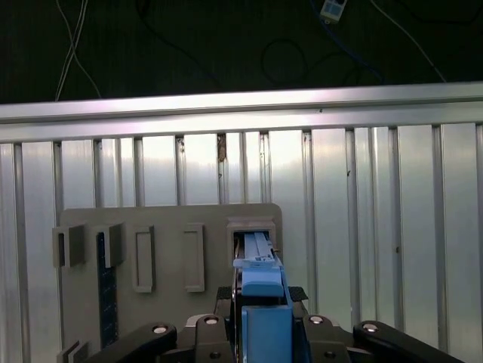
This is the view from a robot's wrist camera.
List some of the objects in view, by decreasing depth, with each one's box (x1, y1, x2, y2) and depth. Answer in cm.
1. gray plastic holder board: [53, 203, 282, 355], 27.3 cm
2. dark blue strip: [97, 233, 118, 349], 25.8 cm

